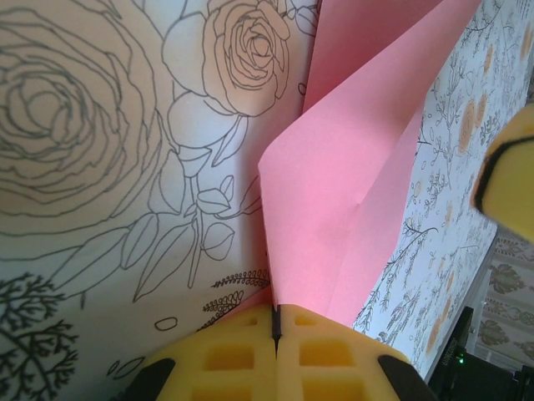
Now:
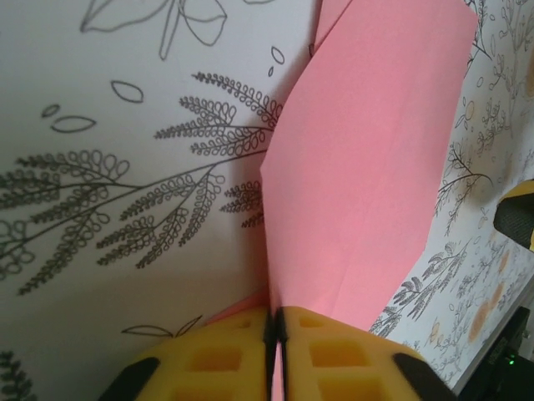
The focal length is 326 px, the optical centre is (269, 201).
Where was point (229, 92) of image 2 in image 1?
[239, 281]
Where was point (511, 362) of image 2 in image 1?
[461, 360]
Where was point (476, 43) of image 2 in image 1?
[418, 140]
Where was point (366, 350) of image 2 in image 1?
on the gripper
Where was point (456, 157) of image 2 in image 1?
[409, 228]
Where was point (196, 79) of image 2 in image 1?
[215, 286]
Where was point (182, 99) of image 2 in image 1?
[206, 306]
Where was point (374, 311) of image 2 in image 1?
hidden
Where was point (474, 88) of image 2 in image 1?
[419, 172]
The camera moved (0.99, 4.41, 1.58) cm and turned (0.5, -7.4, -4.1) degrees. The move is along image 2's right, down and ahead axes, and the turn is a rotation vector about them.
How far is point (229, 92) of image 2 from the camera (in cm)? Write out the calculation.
In image 1: (239, 281)
Lens distortion: small
With the camera's turn undone = (239, 281) rotated by (-0.5, 7.4, 4.1) degrees = (275, 283)
Parallax in y = 283 - 92 = 191 px
Pixels from centre = 283 - 201 = 82 px
Depth = (focal length * move down - pixels from centre * move ahead) / parallax = (326 * 4.41 - 82 * 1.58) / 191 = (1437.66 - 129.56) / 191 = 1308.1 / 191 = 6.8 cm
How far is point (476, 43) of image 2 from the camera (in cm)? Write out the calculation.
In image 1: (418, 140)
Lens distortion: small
With the camera's turn undone = (418, 140) rotated by (-0.5, 7.4, 4.1) degrees = (476, 152)
Parallax in y = 152 - 43 = 109 px
Pixels from centre = 152 - 201 = -49 px
Depth = (focal length * move down - pixels from centre * move ahead) / parallax = (326 * 4.41 - (-49) * 1.58) / 109 = (1437.66 - (-77.42)) / 109 = 1515.08 / 109 = 13.9 cm
